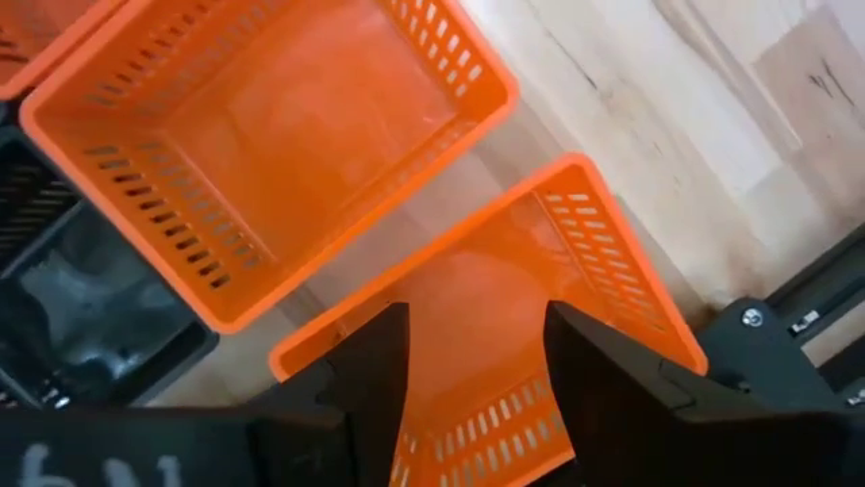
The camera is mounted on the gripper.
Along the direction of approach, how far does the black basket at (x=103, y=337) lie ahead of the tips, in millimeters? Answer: 105 millimeters.
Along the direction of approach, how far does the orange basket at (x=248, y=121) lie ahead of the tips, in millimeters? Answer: 126 millimeters.
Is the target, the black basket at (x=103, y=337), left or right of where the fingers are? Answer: Left.
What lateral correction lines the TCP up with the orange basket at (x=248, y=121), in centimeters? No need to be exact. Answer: 10 centimeters left.
